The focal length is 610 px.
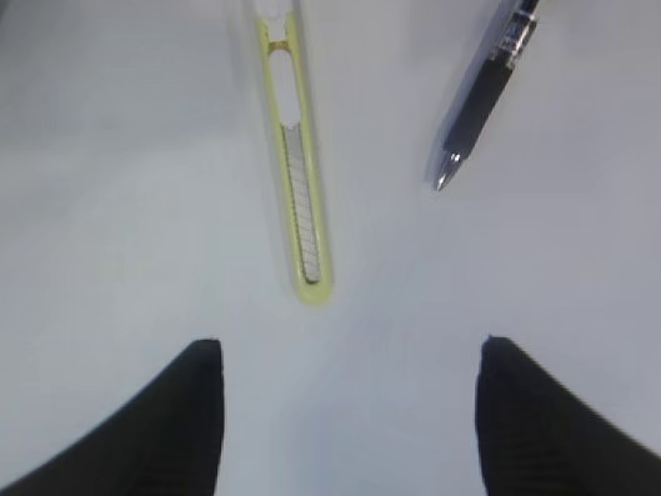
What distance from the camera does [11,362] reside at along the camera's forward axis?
10.51 inches

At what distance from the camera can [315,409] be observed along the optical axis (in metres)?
0.280

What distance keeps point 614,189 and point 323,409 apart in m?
0.158

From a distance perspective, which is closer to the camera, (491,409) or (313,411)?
(491,409)

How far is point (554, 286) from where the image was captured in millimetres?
270

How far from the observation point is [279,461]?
0.287 meters

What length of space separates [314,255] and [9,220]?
0.403 ft

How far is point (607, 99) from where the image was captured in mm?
248

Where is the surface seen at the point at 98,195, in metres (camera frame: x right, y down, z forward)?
(-0.093, -0.021, 0.249)

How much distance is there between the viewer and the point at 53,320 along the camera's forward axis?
0.862 ft

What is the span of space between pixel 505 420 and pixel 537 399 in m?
0.011

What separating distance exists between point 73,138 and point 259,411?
0.459ft

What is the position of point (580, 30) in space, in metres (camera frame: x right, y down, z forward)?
(0.099, -0.086, 0.240)

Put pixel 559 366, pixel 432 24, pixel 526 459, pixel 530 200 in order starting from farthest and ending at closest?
pixel 559 366
pixel 530 200
pixel 432 24
pixel 526 459

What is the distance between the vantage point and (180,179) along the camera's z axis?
0.249 metres

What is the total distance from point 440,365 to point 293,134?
0.402ft

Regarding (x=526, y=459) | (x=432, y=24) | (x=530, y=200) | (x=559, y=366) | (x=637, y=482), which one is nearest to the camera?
(x=637, y=482)

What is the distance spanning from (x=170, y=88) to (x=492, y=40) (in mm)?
128

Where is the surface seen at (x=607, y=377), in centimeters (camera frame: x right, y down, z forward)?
(12.6, 5.9, 28.3)

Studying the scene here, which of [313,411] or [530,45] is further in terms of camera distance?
[313,411]

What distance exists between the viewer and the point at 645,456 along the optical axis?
8.0 centimetres

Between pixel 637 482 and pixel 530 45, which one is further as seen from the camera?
pixel 530 45

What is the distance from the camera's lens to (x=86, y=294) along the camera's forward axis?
0.854 feet
